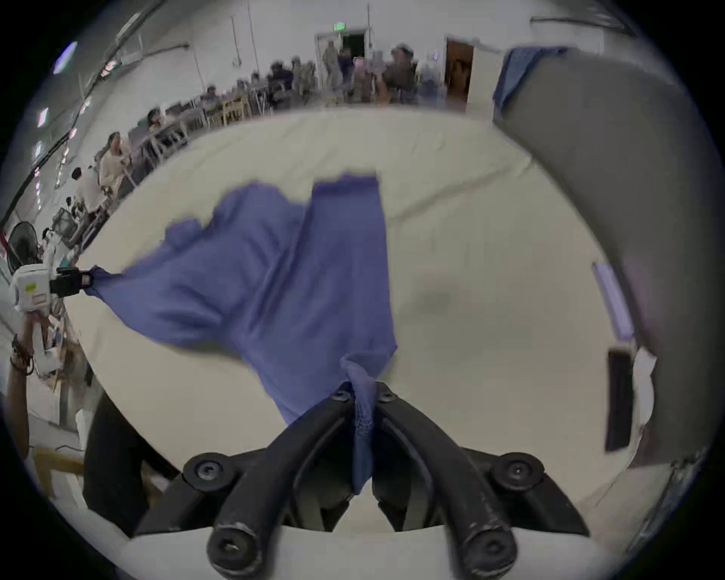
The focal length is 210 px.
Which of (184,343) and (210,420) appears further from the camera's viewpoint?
(184,343)

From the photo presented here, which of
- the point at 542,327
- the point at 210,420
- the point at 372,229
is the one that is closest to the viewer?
the point at 210,420

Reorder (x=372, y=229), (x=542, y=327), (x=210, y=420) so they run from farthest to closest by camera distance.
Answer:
(x=372, y=229)
(x=542, y=327)
(x=210, y=420)

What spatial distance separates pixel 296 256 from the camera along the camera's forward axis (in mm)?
268

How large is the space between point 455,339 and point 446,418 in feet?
0.277

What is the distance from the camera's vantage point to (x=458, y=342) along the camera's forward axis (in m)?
0.212

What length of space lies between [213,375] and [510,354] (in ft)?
1.129

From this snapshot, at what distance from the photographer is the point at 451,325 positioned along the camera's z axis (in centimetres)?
22.3

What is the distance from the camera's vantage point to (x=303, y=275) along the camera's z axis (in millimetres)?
254

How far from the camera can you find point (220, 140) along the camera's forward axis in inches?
29.85

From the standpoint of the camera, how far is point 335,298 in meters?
0.197

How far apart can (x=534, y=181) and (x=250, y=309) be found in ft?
2.309

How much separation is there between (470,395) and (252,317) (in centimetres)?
24.8

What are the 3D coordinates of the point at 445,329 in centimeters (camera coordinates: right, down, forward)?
(9.0, 4.3, 22.1)

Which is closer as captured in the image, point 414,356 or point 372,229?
point 414,356

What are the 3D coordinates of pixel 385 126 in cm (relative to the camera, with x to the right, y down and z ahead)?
(8.1, -57.2, 60.6)

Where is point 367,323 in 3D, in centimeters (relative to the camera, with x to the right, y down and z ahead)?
(0.5, 3.1, 19.6)

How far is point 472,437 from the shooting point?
15.8 centimetres

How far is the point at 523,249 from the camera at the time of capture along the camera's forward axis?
27.8 centimetres

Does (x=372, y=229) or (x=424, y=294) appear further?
(x=372, y=229)

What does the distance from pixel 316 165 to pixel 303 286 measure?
0.349 metres

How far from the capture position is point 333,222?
30.4 centimetres

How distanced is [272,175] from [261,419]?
49.1 cm
